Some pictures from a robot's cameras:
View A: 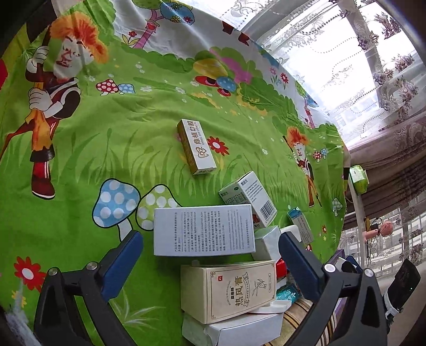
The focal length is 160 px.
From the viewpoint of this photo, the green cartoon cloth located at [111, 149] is 15.4 cm away.
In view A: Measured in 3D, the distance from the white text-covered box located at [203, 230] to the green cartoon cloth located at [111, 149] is 13.0 cm.
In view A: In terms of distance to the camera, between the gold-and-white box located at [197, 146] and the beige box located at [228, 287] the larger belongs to the gold-and-white box.
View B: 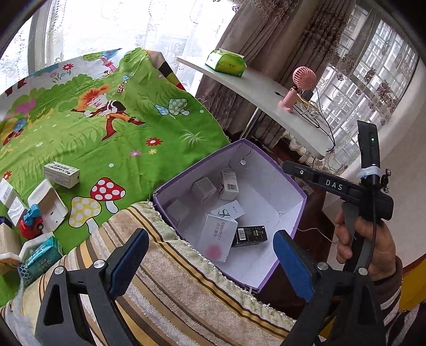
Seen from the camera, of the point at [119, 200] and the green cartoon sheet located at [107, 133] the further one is the green cartoon sheet located at [107, 133].
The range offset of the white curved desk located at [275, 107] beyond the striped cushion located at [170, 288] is 33.1 cm.
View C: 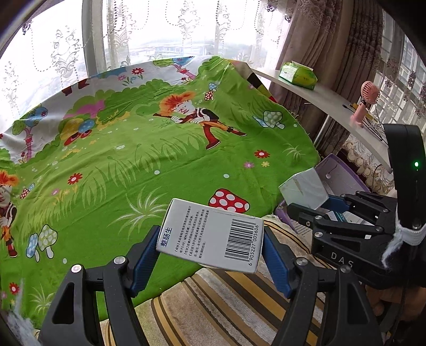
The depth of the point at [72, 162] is 28.3 cm.
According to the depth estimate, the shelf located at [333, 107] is 42.3 cm from the camera.
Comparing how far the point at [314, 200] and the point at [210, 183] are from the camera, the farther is the point at [210, 183].
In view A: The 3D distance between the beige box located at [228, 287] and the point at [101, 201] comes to 13.8 cm.
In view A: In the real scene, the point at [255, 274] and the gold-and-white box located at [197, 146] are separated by 16.4 cm, point to point.
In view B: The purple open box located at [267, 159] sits 42.5 cm from the camera.
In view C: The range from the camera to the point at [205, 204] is 25.2 cm.
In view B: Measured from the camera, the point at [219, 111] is 113.2 cm away.
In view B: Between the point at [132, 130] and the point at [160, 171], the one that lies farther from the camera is the point at [132, 130].
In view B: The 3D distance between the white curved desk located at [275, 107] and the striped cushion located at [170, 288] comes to 53.3 cm.
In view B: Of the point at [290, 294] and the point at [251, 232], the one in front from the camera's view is the point at [251, 232].
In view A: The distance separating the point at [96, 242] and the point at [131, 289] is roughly 5.3 cm.
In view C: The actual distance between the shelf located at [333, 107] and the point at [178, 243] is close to 65.3 cm.
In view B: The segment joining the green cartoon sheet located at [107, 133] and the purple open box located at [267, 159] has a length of 40.8 cm.
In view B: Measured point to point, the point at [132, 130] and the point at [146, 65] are 22.4 cm apart.
